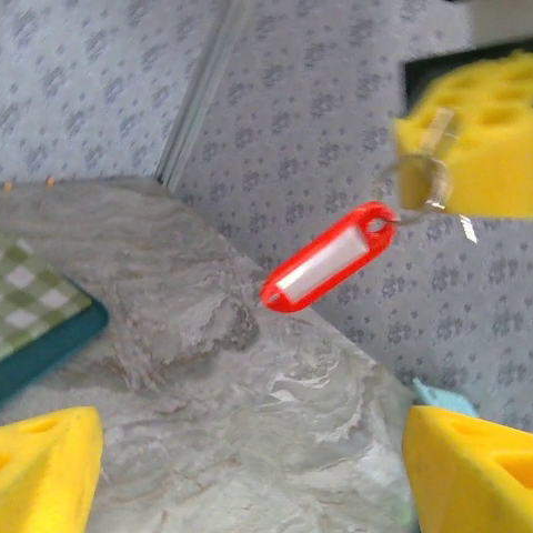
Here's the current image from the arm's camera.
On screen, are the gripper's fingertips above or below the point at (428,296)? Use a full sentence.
In the image, the gripper's fingertips are below the point at (428,296).
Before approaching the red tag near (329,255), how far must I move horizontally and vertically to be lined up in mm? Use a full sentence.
Depth aside, aligning with the red tag near (329,255) needs a move of 23 mm right and 18 mm up.
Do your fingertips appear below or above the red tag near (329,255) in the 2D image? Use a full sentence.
The fingertips appear below the red tag near (329,255) in the 2D image.
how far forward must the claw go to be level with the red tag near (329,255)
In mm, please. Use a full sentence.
The approach depth from the fingertips to the red tag near (329,255) is about 52 mm.
